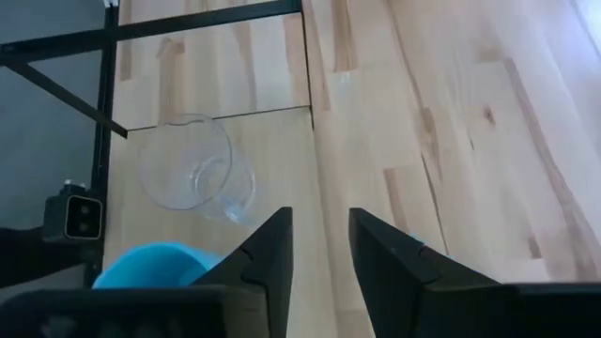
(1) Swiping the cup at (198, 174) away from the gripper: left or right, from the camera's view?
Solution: left
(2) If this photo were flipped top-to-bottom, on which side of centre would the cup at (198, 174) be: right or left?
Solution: left
